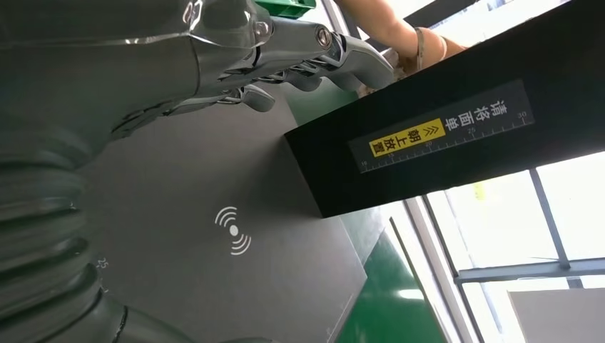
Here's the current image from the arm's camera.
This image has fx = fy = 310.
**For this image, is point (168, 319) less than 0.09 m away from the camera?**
no

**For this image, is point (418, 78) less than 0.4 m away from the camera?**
yes

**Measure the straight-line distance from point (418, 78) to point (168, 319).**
~271 mm

